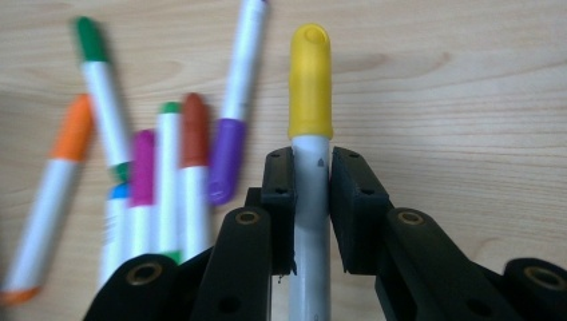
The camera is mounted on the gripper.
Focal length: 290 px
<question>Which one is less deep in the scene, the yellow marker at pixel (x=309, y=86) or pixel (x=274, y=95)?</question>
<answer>It's the yellow marker at pixel (x=309, y=86).</answer>
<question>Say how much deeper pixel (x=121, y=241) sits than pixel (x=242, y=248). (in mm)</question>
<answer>I'd say 102 millimetres.</answer>
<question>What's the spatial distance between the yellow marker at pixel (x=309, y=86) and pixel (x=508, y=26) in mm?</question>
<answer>It's about 131 millimetres.</answer>
